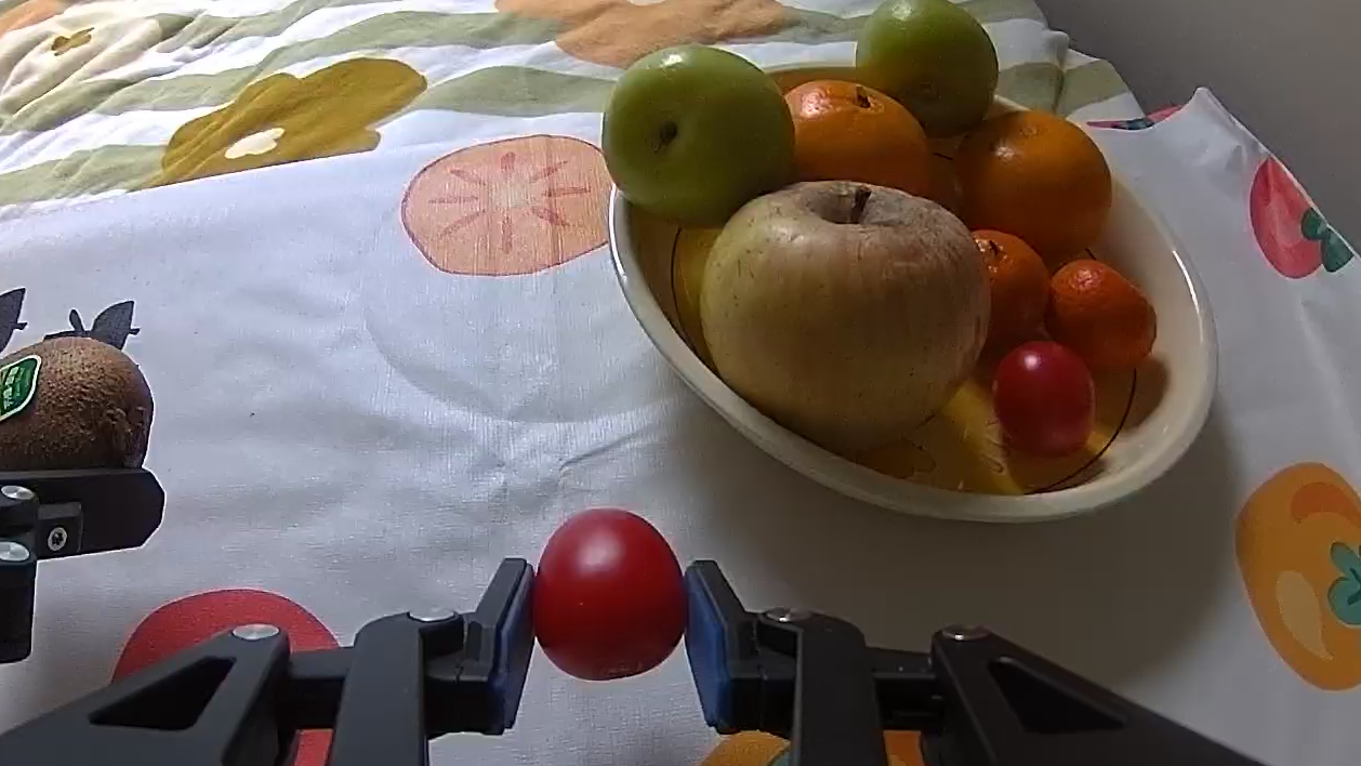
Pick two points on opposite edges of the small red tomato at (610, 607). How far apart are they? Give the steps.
Physical size ~ 3.0 cm
Edges: (610, 509), (610, 679)
Size in the image = 679 - 509 = 170 px
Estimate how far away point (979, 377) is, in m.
0.22
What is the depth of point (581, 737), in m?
0.17
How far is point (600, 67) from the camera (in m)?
0.68
